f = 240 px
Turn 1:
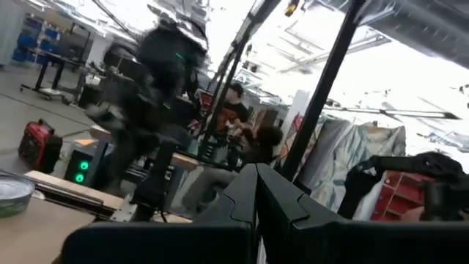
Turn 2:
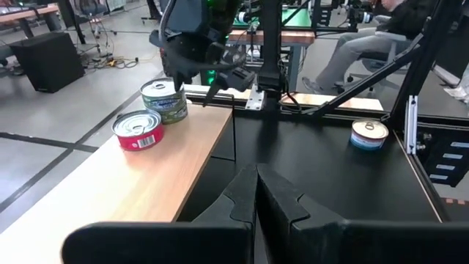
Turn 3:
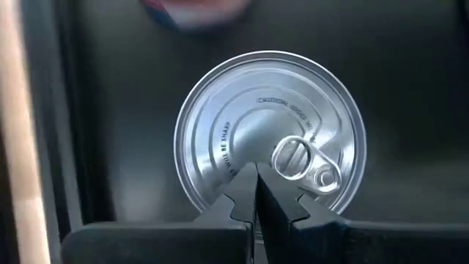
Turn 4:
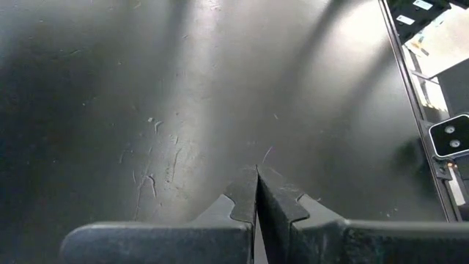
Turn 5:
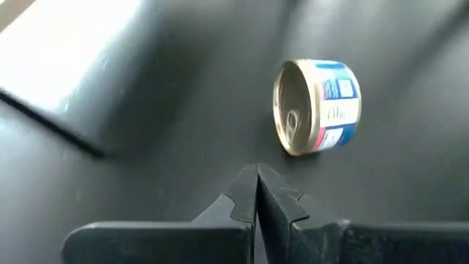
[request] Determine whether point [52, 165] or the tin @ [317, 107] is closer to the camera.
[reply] The tin @ [317, 107].
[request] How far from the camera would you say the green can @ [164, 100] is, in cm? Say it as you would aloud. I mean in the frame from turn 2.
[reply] Forty-five centimetres.
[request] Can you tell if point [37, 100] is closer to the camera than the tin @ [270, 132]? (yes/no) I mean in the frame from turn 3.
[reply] No.
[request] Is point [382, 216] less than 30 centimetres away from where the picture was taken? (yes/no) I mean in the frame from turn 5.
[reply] Yes.
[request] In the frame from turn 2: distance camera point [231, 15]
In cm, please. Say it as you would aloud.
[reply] Thirty-five centimetres.
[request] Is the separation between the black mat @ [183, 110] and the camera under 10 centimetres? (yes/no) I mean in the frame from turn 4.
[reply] No.
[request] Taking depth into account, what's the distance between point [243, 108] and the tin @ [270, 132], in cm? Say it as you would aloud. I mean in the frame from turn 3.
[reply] Two centimetres.
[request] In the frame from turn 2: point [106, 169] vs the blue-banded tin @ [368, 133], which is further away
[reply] The blue-banded tin @ [368, 133].
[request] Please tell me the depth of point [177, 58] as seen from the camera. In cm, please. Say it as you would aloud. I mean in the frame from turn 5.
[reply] Twenty-nine centimetres.
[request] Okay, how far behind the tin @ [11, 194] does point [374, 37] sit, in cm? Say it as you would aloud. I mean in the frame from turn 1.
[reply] Two hundred eighty-three centimetres.
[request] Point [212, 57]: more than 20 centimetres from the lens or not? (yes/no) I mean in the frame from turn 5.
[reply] Yes.
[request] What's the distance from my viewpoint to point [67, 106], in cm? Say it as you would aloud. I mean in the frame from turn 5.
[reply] Twenty-seven centimetres.
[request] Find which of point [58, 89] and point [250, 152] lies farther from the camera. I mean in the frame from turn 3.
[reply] Point [58, 89].
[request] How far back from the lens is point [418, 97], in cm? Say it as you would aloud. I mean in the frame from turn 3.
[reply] Thirteen centimetres.
